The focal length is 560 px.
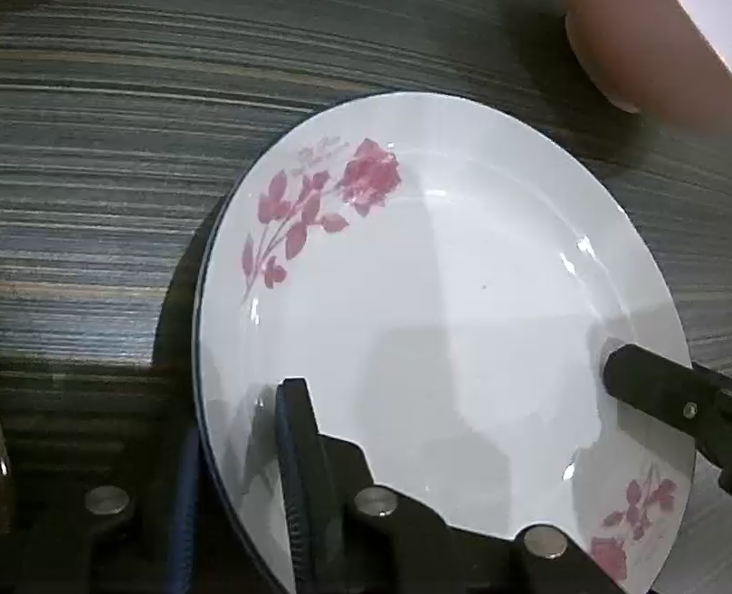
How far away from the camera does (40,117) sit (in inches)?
4.62

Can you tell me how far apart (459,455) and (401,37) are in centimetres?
13.6

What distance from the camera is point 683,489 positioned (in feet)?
0.566

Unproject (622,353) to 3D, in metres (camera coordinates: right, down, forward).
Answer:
(0.096, 0.022, 0.191)

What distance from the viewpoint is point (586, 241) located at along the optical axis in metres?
0.196

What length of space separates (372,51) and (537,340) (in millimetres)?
110

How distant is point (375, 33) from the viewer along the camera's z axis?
17.2 centimetres

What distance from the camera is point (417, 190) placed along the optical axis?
169 millimetres

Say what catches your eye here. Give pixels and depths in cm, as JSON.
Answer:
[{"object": "worktop", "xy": [114, 128], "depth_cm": 12.6}, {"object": "rose plate", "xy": [440, 344], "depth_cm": 16.9}]

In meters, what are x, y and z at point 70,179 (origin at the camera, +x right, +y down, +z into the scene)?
(-0.071, -0.028, 0.119)

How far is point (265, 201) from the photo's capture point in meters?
0.130

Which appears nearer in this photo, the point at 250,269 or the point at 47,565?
the point at 47,565

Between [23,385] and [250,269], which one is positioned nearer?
[23,385]

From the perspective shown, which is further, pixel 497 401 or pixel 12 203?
pixel 497 401

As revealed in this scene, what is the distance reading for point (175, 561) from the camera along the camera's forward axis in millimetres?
70

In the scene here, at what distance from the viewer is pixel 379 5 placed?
0.579 ft

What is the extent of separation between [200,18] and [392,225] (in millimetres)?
84
